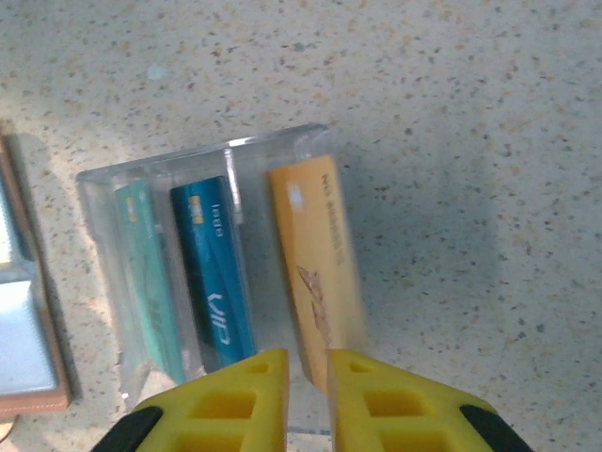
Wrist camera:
[request] When you look at this photo, can you tell me which of the two, the credit cards at (214, 273) or the orange card at (315, 254), is positioned farther away from the camera that took it?
[reply] the credit cards
[request] Check whether the teal card at (146, 273) lies at a greater depth than the spot at (1, 295). Answer yes or no.
[reply] no
[request] Would you say the spot at (330, 81) sits under 300 mm away from the camera? Answer yes or no.
[reply] yes
[request] which one closer to camera, the spot at (290, 322) or the spot at (451, 69)?
[reply] the spot at (451, 69)
[request] Say the depth of the spot at (492, 31). Give it in mm.
[reply] 156 mm
[request] what's the real distance the teal card at (146, 273) to the credit cards at (214, 273)
Give it in mm.
[reply] 38 mm
